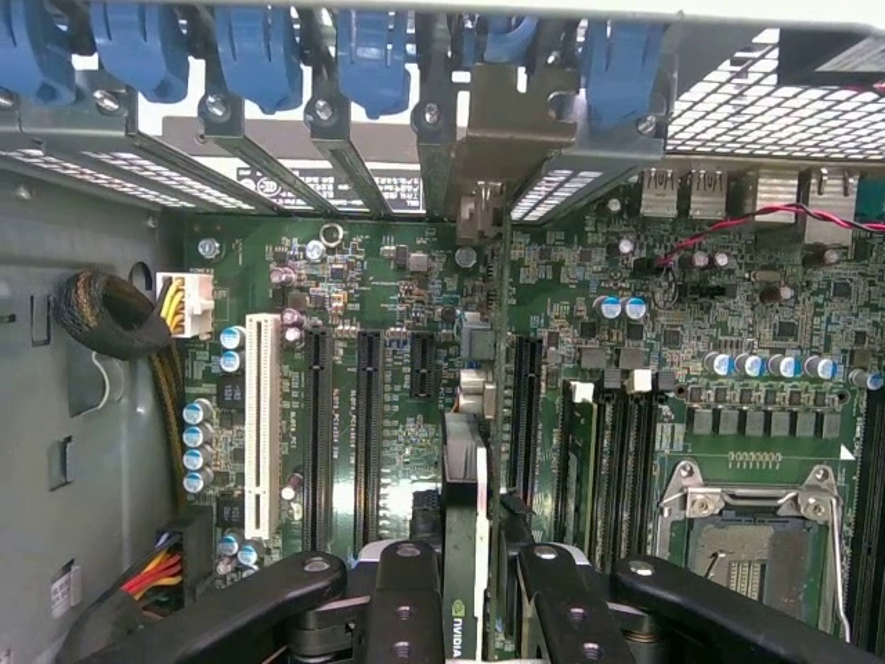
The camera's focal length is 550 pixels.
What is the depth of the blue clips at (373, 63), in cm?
8.9
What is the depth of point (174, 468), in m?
0.21
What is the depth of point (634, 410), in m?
0.21
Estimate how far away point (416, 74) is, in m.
0.10
